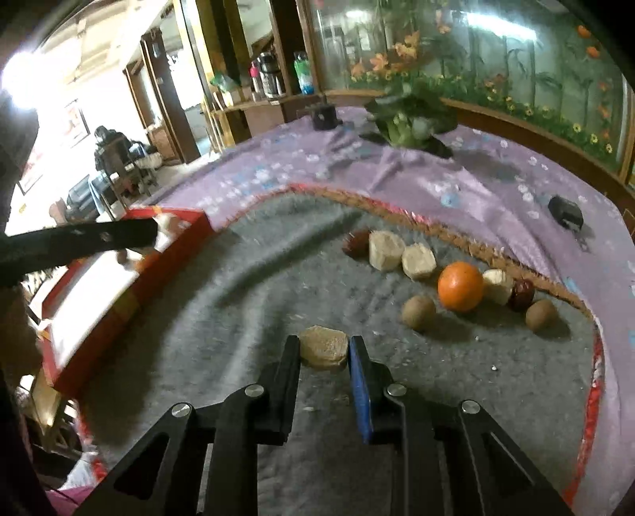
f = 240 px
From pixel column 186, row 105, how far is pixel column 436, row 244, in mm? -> roughly 4714 mm
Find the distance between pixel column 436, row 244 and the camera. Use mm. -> Roughly 191 mm.
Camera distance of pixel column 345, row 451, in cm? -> Looks like 11.1 cm.
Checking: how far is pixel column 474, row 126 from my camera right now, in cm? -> I'd estimate 81.0 cm.
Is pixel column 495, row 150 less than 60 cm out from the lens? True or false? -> true
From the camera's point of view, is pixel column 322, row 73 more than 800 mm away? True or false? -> true
